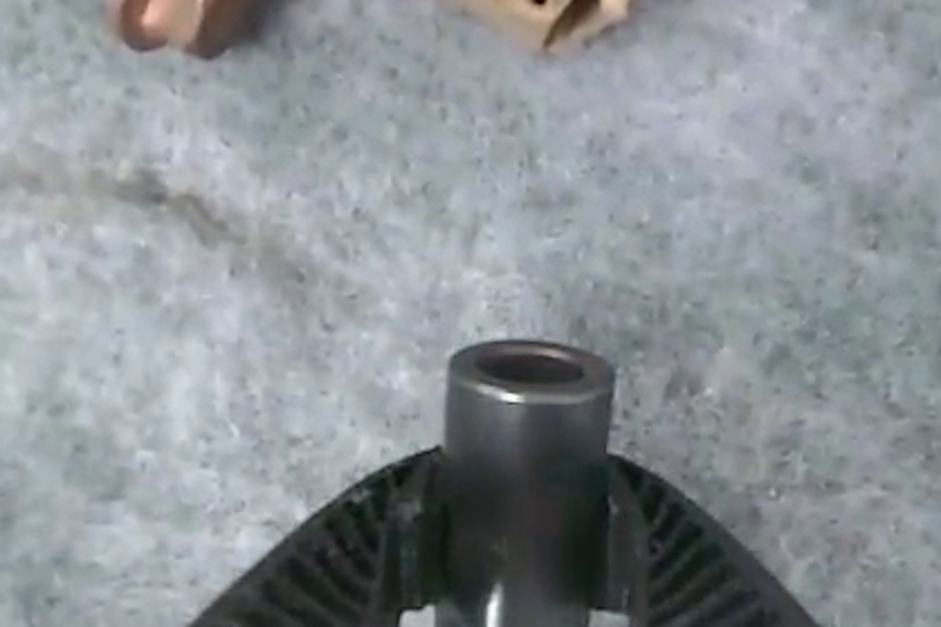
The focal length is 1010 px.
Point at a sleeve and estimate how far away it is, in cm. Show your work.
Location: (528, 457)
Edge pixels: (441, 511), (607, 511)
Span in the image = 607 − 441 = 166 px
Physical span ≈ 1.9 cm
Distance = focal length × physical span / span in the image = 1010 × 1.9 / 166 = 11.6 cm
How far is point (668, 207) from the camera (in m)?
0.138
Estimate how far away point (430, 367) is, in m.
0.137
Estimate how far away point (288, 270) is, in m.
0.135
